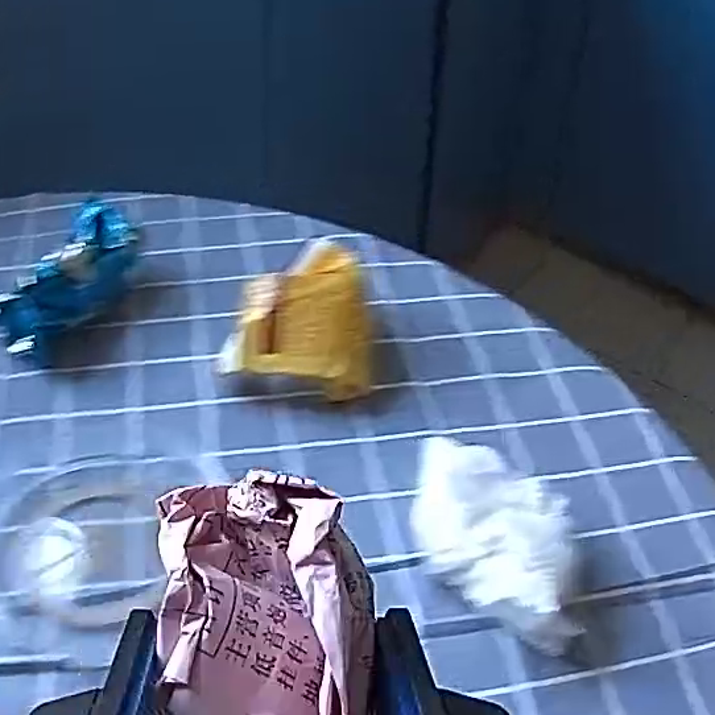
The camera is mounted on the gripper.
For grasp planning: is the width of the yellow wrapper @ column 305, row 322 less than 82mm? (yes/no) Yes
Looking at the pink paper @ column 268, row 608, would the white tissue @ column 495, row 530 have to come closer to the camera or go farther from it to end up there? Closer
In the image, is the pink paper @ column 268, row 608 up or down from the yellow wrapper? Down
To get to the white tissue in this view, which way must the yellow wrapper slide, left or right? Right
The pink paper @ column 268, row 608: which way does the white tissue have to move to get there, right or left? Left
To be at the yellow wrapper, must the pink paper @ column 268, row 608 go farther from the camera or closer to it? Farther
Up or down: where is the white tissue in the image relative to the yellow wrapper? Down
